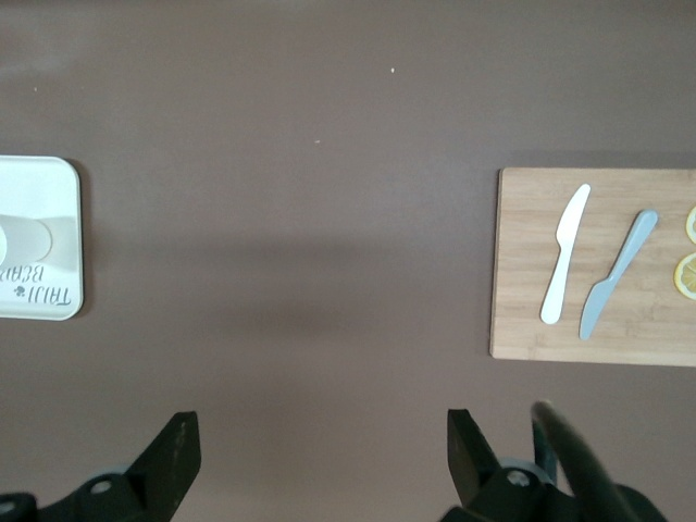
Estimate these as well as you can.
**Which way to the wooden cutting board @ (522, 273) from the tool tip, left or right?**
Going by the photo, right.

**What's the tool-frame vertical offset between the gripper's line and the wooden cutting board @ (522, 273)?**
0.5 cm up.

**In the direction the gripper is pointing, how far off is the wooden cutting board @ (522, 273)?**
That'd be 35.5 cm.

